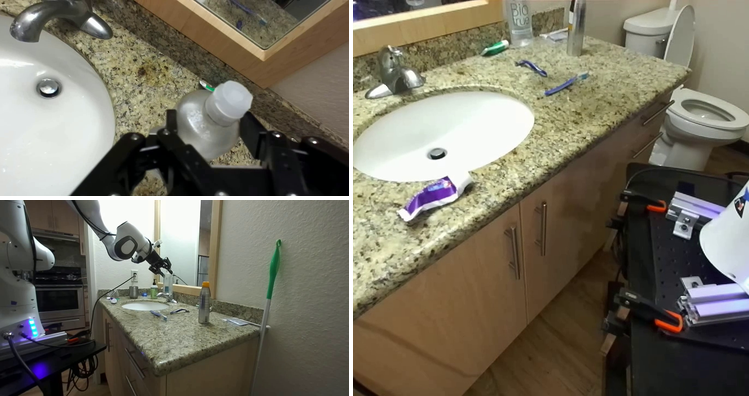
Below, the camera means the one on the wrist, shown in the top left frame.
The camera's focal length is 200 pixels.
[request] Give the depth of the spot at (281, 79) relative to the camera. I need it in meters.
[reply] 0.418
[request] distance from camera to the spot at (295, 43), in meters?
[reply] 0.347
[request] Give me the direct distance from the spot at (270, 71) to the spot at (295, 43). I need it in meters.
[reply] 0.079
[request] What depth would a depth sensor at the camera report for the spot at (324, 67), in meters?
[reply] 0.372
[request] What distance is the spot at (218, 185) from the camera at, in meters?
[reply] 0.074
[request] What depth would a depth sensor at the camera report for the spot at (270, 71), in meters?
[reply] 0.413
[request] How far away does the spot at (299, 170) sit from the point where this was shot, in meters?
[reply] 0.087
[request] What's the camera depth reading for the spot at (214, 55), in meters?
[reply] 0.440
